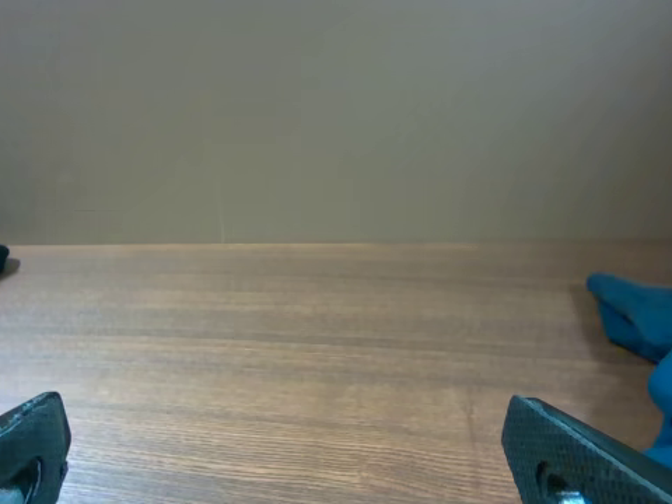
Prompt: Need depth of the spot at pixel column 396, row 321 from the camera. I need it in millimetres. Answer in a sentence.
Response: The spot at pixel column 396, row 321 sits 457 mm from the camera.

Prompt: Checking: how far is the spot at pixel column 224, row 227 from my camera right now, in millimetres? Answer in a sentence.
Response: Seen from the camera, the spot at pixel column 224, row 227 lies at a depth of 638 mm.

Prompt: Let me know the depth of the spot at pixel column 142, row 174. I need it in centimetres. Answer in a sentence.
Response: The estimated depth of the spot at pixel column 142, row 174 from the camera is 61.0 cm.

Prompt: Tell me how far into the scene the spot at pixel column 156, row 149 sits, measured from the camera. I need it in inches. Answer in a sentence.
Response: The camera is separated from the spot at pixel column 156, row 149 by 23.3 in.

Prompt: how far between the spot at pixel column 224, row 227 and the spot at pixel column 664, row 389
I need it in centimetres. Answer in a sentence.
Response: The real-world distance between the spot at pixel column 224, row 227 and the spot at pixel column 664, row 389 is approximately 51.1 cm.

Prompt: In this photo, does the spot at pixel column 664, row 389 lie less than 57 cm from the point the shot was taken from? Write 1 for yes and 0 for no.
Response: 1

